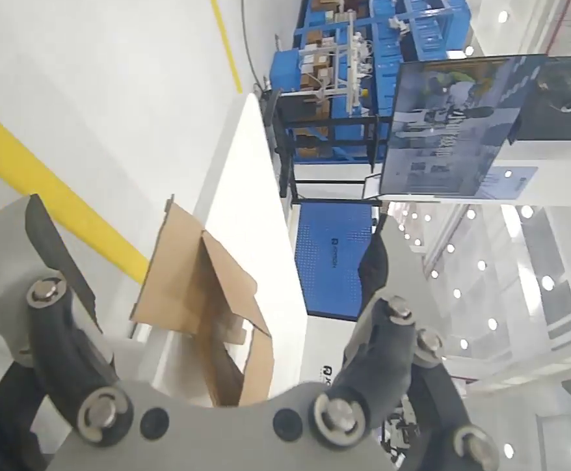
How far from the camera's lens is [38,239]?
0.268 ft

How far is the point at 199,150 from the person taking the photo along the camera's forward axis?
5.103ft

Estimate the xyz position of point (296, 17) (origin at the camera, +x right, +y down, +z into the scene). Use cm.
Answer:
(20.0, -309.0, 420.0)

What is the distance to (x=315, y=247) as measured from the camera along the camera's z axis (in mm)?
4181

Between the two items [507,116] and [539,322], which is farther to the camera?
[539,322]

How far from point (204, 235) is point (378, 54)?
419.9 centimetres

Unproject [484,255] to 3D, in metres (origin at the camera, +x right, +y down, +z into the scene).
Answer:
(3.324, 0.329, 5.880)

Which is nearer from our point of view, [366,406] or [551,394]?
[366,406]

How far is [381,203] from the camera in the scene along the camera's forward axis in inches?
170.41

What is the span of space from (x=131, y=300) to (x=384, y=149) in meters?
2.535

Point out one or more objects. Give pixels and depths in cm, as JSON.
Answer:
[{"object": "carton", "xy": [207, 310], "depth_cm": 24.6}]

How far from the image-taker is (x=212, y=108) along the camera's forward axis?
1.683 meters

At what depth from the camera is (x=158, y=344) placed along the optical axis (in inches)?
7.92

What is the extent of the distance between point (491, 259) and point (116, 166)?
20.309 ft

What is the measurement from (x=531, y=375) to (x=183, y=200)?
222.08 inches

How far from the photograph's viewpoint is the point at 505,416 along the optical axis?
5585mm

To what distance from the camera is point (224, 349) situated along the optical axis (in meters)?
0.286

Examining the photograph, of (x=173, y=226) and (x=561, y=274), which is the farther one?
(x=561, y=274)
